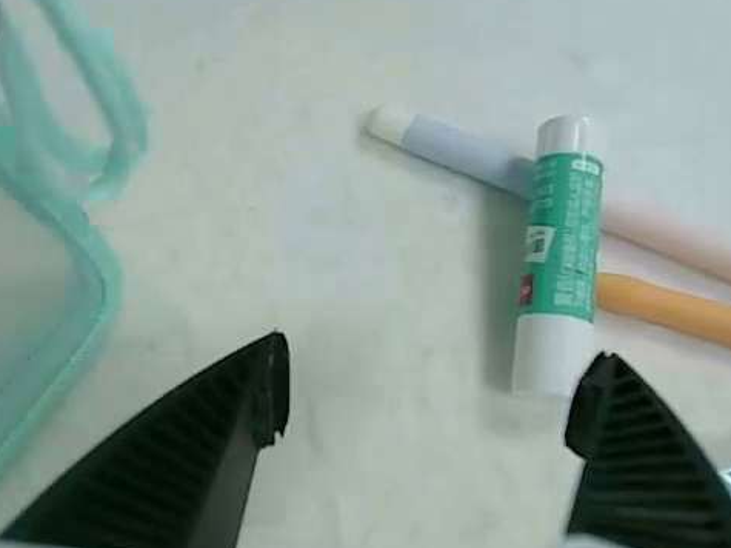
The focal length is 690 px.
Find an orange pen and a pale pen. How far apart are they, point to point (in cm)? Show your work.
Orange pen: pixel (697, 319), depth ≈ 20.6 cm
Pale pen: pixel (482, 157), depth ≈ 23.2 cm
Gap in the image plane ≈ 7.7 cm
Depth gap = 23.2 − 20.6 = 2.6 cm
Distance = √(gap in the image plane² + depth gap²) = √(7.7² + 2.6²) = 8.1 cm
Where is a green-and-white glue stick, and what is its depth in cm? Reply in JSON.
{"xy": [554, 250], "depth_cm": 19.4}
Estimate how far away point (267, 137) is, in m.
0.249
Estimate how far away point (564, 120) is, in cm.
21.1
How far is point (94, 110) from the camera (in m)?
0.255
